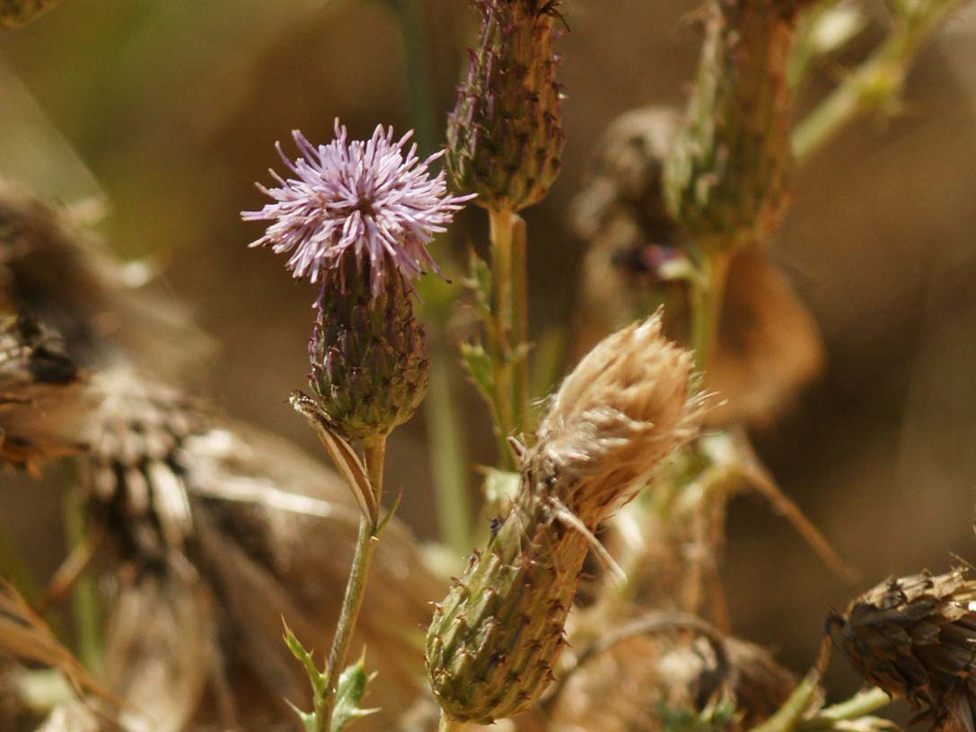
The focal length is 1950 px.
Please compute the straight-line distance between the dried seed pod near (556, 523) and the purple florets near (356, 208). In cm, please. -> approximately 2.4 cm
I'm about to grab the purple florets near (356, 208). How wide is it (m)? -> approximately 0.015 m
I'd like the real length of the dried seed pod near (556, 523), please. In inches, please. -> approximately 1.1 in
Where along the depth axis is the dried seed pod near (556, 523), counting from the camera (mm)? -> approximately 126 mm
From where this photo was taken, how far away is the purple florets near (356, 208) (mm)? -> approximately 127 mm
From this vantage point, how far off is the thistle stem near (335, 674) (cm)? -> approximately 13.0 cm
